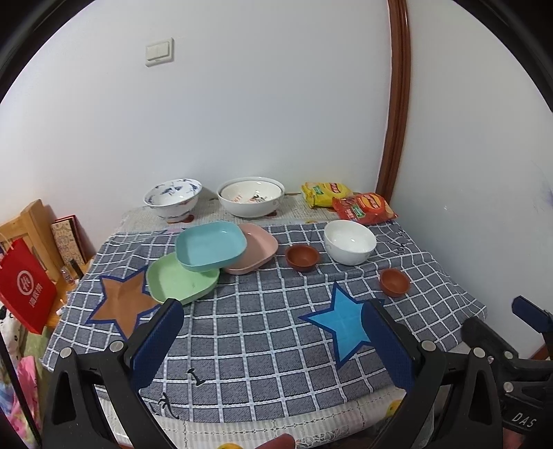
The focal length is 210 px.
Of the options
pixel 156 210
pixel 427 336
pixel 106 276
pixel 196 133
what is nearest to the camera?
pixel 427 336

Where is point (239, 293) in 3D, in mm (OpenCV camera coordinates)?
(-59, 96, 371)

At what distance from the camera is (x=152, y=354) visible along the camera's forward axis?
7.0 cm

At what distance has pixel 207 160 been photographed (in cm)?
62.9

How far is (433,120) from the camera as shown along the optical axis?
45.8 centimetres

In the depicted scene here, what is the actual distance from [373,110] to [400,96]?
0.428 feet

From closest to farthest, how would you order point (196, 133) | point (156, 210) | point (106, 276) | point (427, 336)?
point (427, 336), point (106, 276), point (156, 210), point (196, 133)

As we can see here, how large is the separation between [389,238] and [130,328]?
657 mm

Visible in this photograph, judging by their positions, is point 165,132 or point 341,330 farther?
point 165,132

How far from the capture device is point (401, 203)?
713mm

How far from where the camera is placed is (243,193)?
672mm

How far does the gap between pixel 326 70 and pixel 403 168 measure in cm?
45.3

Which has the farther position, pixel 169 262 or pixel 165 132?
pixel 165 132

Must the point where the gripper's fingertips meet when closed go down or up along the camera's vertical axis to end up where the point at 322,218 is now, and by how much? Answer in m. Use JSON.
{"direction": "up", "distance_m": 0.099}

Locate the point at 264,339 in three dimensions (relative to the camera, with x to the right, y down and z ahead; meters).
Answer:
(-0.012, 0.157, 0.312)

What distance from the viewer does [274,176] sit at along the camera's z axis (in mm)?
707

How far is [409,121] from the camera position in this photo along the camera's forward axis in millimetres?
568

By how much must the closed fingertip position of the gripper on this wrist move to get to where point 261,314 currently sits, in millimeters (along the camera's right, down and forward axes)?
(-20, 94, 222)

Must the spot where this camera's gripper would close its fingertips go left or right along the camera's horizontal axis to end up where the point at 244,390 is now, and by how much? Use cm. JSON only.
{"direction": "left", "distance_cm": 3.9}

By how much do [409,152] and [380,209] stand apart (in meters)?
0.304

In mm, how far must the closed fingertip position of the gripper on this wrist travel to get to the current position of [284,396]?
210

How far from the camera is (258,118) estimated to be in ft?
1.918

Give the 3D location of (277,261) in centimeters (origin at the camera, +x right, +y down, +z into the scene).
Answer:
(1.1, 4.6, 46.0)

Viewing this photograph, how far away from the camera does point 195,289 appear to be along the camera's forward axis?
1.256ft

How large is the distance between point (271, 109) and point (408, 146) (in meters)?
0.509

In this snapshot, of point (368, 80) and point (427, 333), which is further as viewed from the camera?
point (368, 80)

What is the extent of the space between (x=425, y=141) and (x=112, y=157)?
106.8 cm
